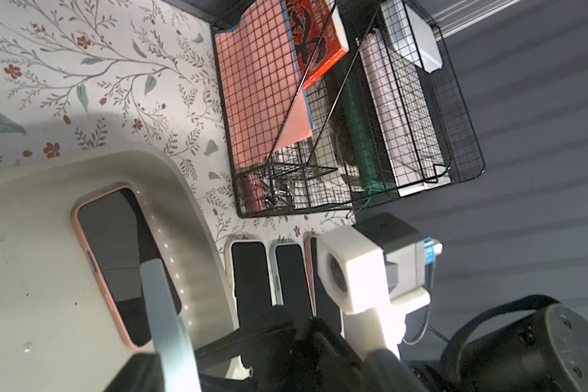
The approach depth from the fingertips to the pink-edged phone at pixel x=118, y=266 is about 24.0 centimetres.
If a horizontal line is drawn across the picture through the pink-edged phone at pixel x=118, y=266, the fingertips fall below it.
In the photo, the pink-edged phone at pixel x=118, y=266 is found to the left of the gripper.
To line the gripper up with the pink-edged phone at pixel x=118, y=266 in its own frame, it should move 14.1 centimetres left and 18.8 centimetres down.
